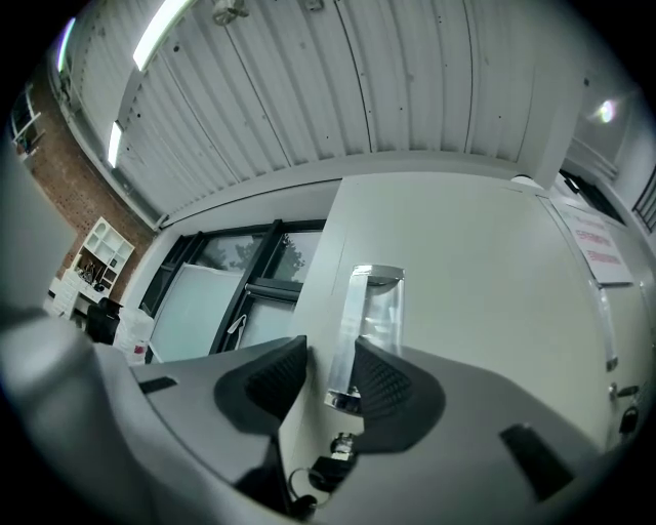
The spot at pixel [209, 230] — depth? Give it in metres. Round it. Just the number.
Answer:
2.01
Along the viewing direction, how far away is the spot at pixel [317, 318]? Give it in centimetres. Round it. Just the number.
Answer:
12
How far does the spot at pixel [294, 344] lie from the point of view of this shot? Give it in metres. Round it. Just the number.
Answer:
0.10
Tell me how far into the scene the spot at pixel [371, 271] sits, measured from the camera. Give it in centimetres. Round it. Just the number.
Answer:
13
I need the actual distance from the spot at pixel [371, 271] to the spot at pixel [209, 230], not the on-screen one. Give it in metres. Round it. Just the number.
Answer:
2.73
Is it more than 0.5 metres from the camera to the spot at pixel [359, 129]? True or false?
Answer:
true
